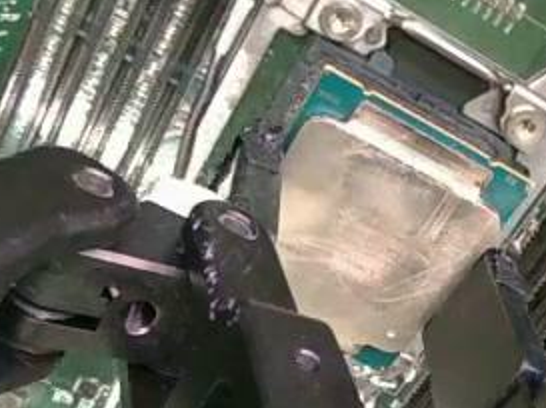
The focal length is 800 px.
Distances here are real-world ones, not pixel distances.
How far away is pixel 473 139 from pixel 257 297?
0.217 feet

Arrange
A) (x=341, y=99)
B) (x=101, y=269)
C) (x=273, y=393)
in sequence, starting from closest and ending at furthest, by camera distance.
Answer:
(x=273, y=393) < (x=101, y=269) < (x=341, y=99)

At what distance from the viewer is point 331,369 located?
87 mm

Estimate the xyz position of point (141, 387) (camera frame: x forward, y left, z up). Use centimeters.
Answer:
(10.6, 1.8, -2.5)

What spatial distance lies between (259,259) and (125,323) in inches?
0.77

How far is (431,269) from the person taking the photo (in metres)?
0.15

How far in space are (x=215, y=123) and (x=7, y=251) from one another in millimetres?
94

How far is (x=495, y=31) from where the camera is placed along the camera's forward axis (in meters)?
0.17

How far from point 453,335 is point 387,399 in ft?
0.22

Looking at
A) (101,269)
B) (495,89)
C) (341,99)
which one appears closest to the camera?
(101,269)

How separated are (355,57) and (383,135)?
29 mm

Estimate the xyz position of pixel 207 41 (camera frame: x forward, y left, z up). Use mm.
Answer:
(170, 13, 34)

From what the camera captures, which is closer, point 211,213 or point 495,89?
point 211,213

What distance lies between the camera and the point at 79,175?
10.7 cm

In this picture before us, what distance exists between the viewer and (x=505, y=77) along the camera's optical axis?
0.557 ft

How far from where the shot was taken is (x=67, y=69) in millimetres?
171

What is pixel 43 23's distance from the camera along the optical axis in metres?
0.17

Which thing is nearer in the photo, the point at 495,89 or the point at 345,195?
the point at 345,195

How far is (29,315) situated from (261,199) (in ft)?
0.14

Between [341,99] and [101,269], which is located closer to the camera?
[101,269]

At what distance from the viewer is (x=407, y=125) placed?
140mm

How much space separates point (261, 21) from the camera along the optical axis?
168mm

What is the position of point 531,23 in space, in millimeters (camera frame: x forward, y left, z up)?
(168, -54, 38)
